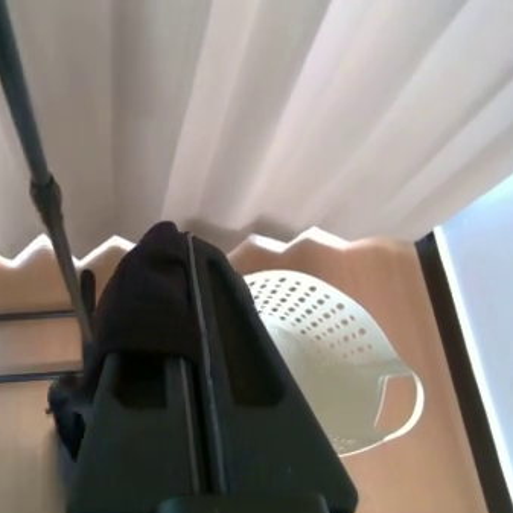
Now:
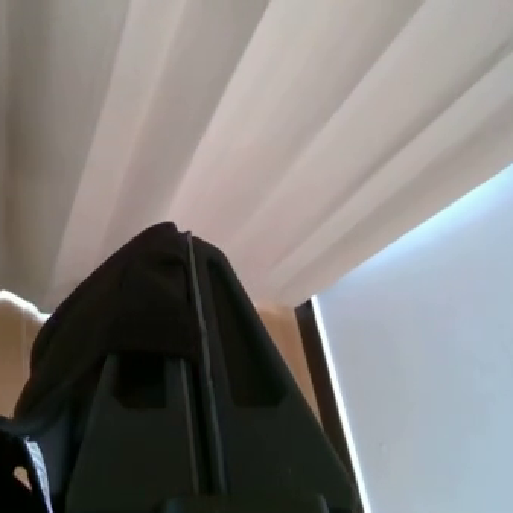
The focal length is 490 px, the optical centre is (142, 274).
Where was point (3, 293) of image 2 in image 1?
[115, 238]
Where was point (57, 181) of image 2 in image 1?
[161, 121]
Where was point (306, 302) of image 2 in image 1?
[428, 234]
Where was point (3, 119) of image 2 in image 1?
[109, 63]
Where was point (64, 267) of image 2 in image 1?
[170, 207]
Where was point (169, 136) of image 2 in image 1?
[273, 61]
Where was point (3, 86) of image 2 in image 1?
[108, 29]
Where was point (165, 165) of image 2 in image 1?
[269, 92]
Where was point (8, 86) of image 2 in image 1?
[112, 28]
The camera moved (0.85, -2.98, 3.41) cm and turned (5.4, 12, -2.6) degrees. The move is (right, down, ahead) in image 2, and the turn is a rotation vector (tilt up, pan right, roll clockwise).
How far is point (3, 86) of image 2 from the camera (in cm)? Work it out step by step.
In image 1: (108, 29)
Lens distortion: small
Without the rotation = (108, 29) rotated by (-5.4, -12, 2.6) degrees = (16, 74)
Disparity in x = 16 − 3 = 13 px
Pixels from centre = 16 − 142 = -126 px
Depth = (focal length × move right − pixels from centre × move ahead) / disparity = (490 × 0.85 − (-126) × 3.41) / 13 = (416.5 − (-429.66)) / 13 = 846.16 / 13 = 65.1 cm
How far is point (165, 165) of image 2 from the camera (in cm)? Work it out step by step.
In image 1: (269, 92)
Lens distortion: small
Without the rotation = (269, 92) rotated by (-5.4, -12, 2.6) degrees = (168, 151)
Disparity in y = 151 − 165 = -14 px
Pixels from centre = 151 − 274 = -123 px
Depth = (focal length × move down − pixels from centre × move ahead) / disparity = (490 × (-2.98) − (-123) × 3.41) / (-14) = (-1460.2 − (-419.43)) / (-14) = -1040.77 / (-14) = 74.3 cm
